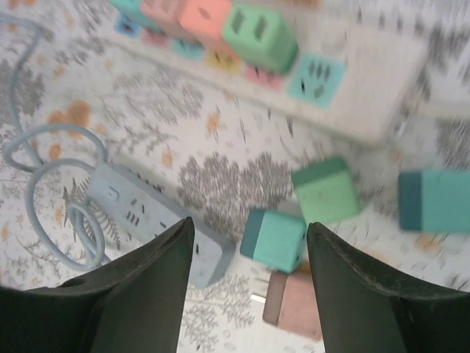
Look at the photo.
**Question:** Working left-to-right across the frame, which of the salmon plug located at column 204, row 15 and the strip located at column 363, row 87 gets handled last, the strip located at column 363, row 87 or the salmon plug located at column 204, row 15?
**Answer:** the strip

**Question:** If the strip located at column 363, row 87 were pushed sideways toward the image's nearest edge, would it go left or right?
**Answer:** right

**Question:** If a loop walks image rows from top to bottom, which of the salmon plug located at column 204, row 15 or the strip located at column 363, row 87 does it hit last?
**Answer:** the strip

